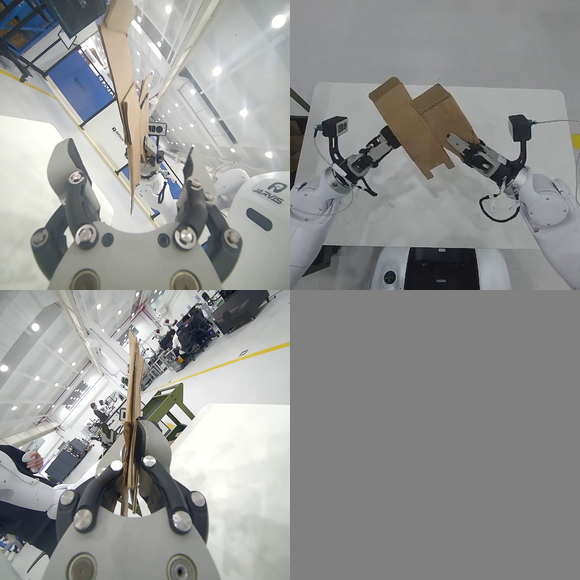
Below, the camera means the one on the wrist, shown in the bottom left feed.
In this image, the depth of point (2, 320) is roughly 2.01 m.
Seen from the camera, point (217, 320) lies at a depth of 3.21 m.
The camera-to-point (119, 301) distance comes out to 5.01 m.
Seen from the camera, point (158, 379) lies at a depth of 5.80 m.
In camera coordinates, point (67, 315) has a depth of 3.36 m.
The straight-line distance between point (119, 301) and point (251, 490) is 7.56 m.
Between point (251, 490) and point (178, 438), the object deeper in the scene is point (178, 438).
